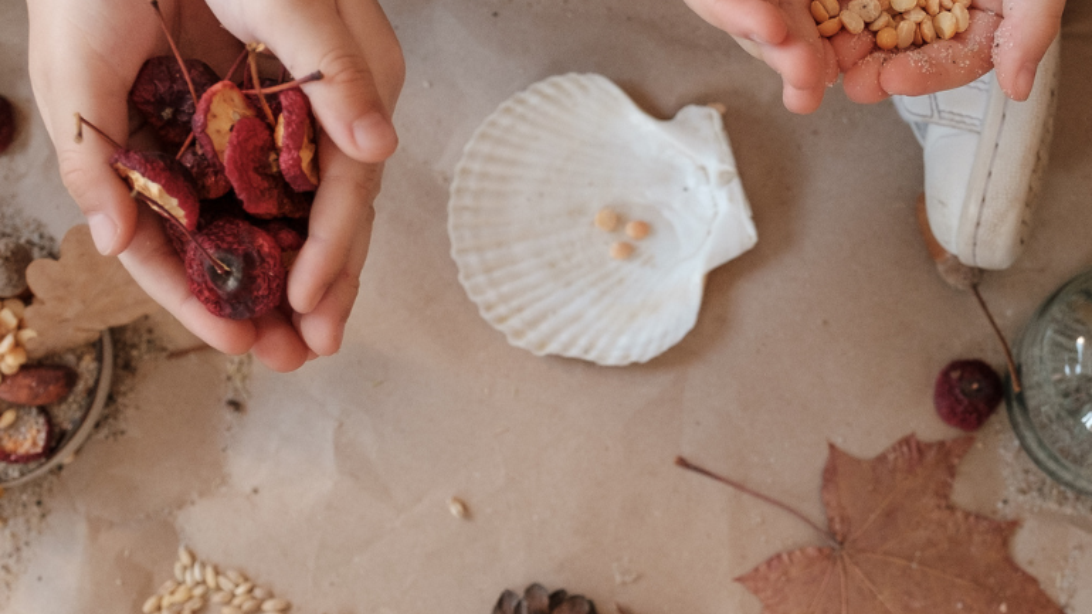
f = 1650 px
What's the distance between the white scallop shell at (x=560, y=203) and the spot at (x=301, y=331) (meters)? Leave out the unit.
0.124
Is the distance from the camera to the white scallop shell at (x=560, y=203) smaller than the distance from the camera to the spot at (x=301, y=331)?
no
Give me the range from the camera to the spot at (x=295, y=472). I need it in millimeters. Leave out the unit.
478
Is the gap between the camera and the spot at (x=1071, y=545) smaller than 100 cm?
yes
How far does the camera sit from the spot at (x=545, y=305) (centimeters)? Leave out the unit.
47.5
